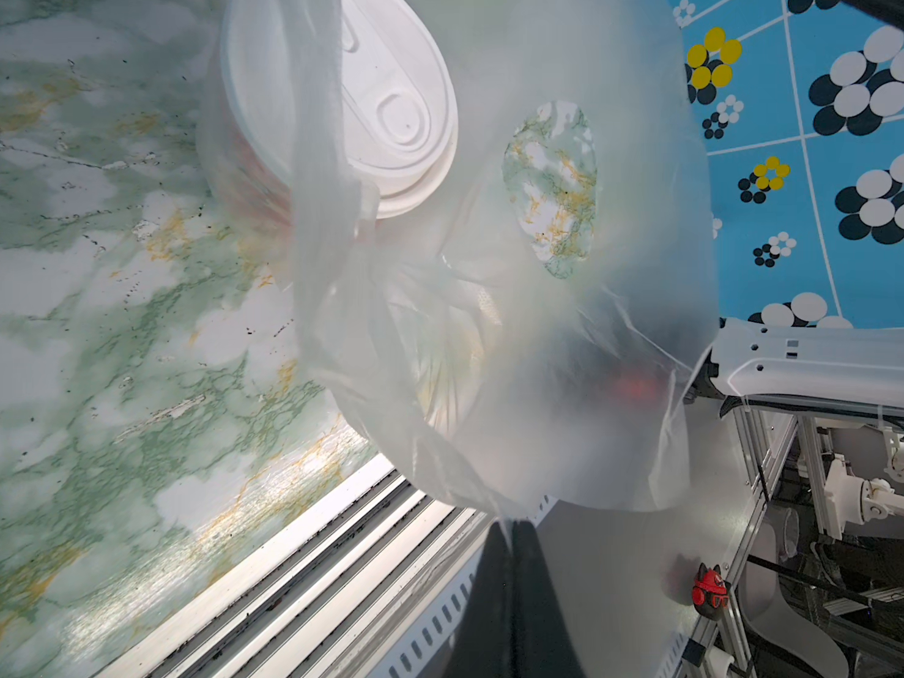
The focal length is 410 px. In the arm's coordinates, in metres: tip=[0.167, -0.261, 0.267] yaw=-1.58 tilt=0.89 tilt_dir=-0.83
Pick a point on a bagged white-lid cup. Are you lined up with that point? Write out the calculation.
Bagged white-lid cup: pixel (385, 93)
Going straight down, the gripper lands at: (254, 418)
Offset right in the picture ≈ 0.006 m
Offset up in the picture ≈ 0.141 m
Picture right, in the arm's axes = (cos(yaw), sin(yaw)) = (cos(-1.58), sin(-1.58)) = (-0.009, -1.000)
Picture up, in the arm's axes = (-sin(yaw), cos(yaw)) = (1.000, -0.009)
Move = offset right × picture right + offset up × picture up = 0.006 × (-0.009, -1.000) + 0.141 × (1.000, -0.009) = (0.141, -0.007) m
Goal = tip + move = (0.167, -0.261) + (0.141, -0.007) = (0.308, -0.268) m
Distance to move = √(0.141² + (-0.007)²) = 0.141 m
Lined up (within 0.02 m)? 0.141 ≥ 0.02, so no
